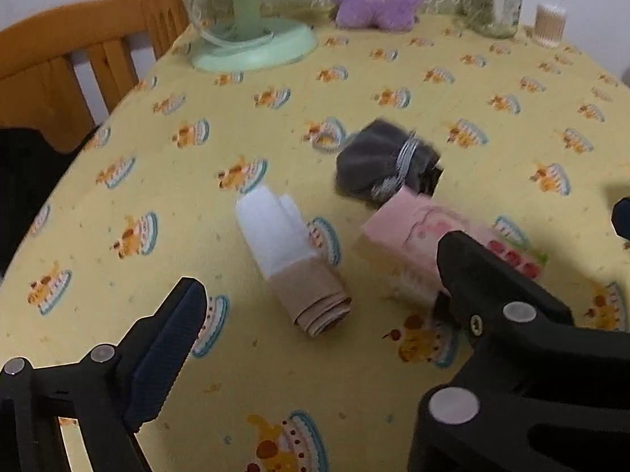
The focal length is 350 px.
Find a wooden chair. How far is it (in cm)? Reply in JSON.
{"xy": [43, 63], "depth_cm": 53.6}
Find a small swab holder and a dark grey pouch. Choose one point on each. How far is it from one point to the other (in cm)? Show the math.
Small swab holder: pixel (551, 26), depth ≈ 45.1 cm
Dark grey pouch: pixel (387, 165), depth ≈ 19.9 cm
Offset in the image plane ≈ 41.9 cm
Depth offset = 45.1 - 19.9 = 25.2 cm
Straight-line distance = √(offset in the image plane² + depth offset²) = √(41.9² + 25.2²) = 48.9 cm
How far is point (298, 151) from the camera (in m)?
0.27
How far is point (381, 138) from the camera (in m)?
0.21
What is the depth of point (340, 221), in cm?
21.1
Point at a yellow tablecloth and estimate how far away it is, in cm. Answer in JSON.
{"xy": [111, 244], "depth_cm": 19.9}
